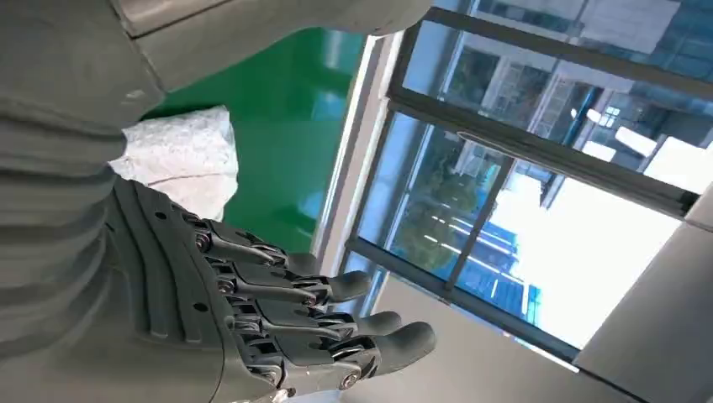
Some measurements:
From the camera's point of view, which is nearer: the point at x=447, y=321 or the point at x=492, y=114? Answer: the point at x=492, y=114
For this image, determine the depth of the point at x=492, y=164. Answer in feet. Round it. Answer: 9 feet
What distance separates the point at x=447, y=321 from the point at x=492, y=164? Answer in feet. Round it. Answer: 5 feet
